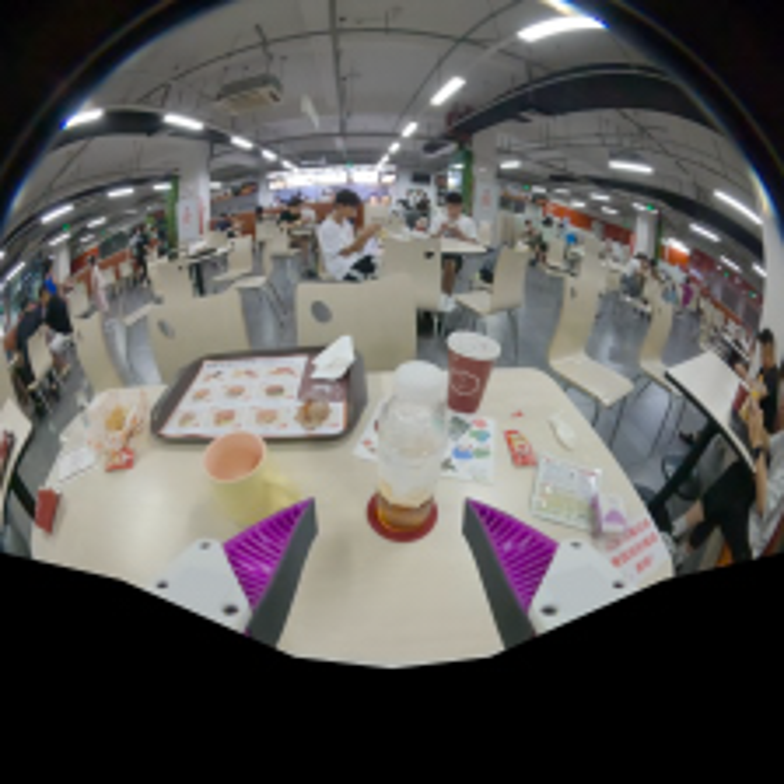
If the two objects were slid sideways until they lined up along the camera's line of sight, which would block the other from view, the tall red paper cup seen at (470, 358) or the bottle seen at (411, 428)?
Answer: the bottle
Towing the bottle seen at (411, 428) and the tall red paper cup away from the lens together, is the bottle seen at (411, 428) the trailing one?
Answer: yes
